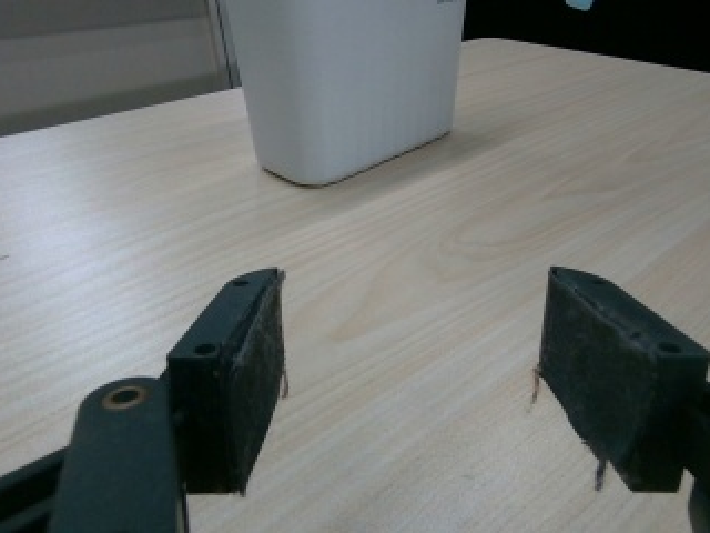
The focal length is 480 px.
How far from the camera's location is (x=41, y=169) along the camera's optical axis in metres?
0.319

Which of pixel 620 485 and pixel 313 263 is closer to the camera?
pixel 620 485

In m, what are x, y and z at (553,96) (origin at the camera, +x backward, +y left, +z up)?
(-0.424, -0.179, 0.153)

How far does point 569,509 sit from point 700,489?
0.073 meters

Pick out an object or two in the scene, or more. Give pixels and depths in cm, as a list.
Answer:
- container (349, 76): 25.8 cm

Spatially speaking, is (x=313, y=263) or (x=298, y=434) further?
(x=313, y=263)

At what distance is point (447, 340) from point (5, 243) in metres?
0.224

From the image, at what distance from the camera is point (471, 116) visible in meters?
0.386

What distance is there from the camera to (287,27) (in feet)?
0.772

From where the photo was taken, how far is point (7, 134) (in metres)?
1.326

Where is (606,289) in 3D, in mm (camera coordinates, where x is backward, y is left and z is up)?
(-88, -47, -4)

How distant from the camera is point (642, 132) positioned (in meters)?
0.350

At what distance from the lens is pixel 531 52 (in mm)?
564

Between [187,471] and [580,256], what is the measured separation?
20.3 cm

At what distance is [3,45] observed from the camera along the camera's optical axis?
123.5cm

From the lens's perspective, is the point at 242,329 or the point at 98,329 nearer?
the point at 242,329

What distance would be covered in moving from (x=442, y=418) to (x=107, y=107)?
1.583 meters

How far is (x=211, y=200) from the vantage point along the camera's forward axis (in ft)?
0.914
